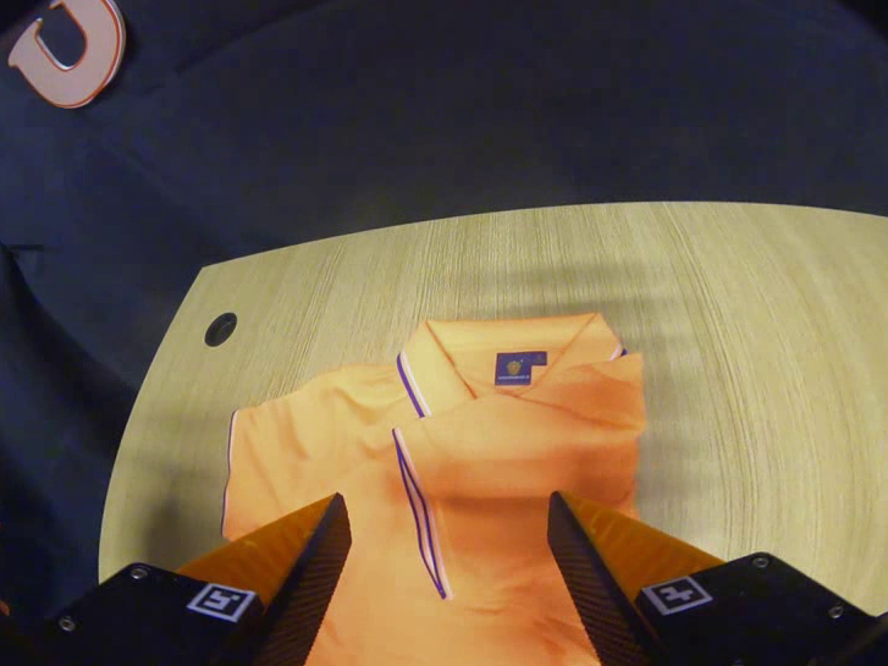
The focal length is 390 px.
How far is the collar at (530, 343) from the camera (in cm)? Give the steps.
True size ≈ 17.2 cm
Edges: (399, 375), (607, 325)
Size in the image = √((607 − 399)² + (375 − 325)²) = 214 px
Depth = focal length × true size / size in the image = 390 × 17.2 / 214 = 31.3 cm
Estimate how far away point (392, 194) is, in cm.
39.4
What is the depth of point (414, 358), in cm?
32.2
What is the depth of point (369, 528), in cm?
24.6
